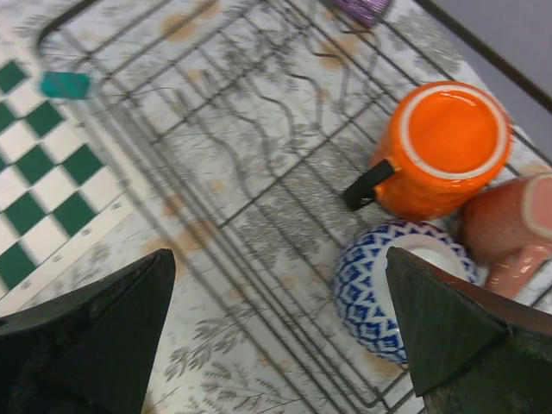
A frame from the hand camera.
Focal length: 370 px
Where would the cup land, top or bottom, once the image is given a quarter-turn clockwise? bottom
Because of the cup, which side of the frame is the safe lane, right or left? left
